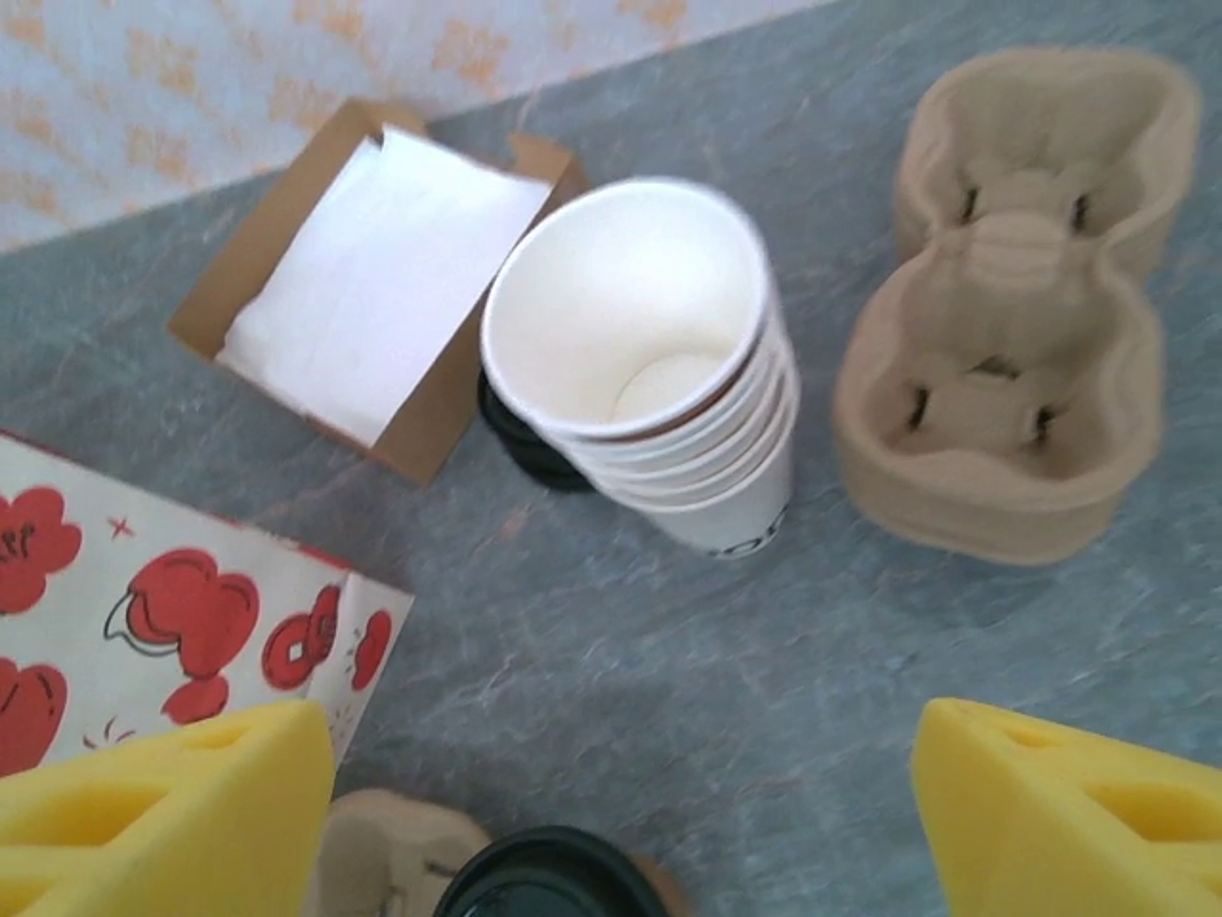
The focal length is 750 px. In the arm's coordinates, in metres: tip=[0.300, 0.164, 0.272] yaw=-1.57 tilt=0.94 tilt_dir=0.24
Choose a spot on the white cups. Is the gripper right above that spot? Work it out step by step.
White cups: pixel (650, 365)
Spot straight below the gripper: (813, 786)
Error right in the image ≈ -0.038 m
Error up in the image ≈ 0.155 m
Image right, in the arm's axes = (cos(yaw), sin(yaw)) = (cos(-1.57), sin(-1.57)) = (0.001, -1.000)
Image up, in the arm's axes = (-sin(yaw), cos(yaw)) = (1.000, 0.001)
Move = error right × image right + error up × image up = -0.038 × (0.001, -1.000) + 0.155 × (1.000, 0.001) = (0.155, 0.038) m
New position = tip + move = (0.300, 0.164) + (0.155, 0.038) = (0.455, 0.202) m
Length of the move = √(0.155² + 0.038²) = 0.160 m
Lined up (within 0.02 m)? 0.160 ≥ 0.02, so no
